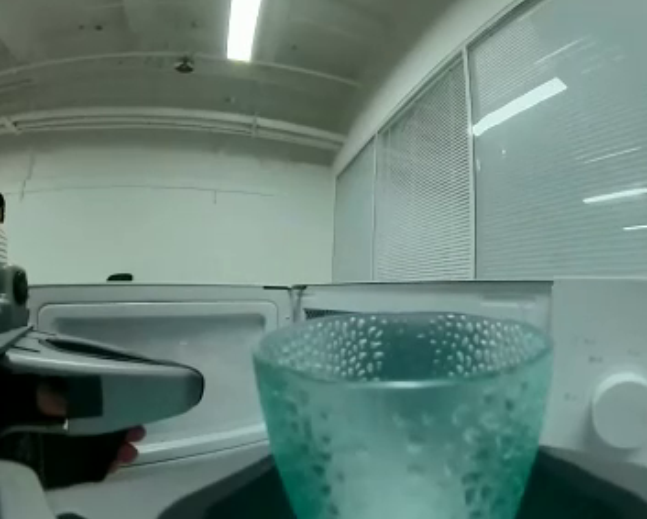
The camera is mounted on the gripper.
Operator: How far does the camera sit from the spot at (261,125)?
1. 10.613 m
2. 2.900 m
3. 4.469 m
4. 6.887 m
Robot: 2. 2.900 m
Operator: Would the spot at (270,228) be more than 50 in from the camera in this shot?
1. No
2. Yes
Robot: 2. Yes
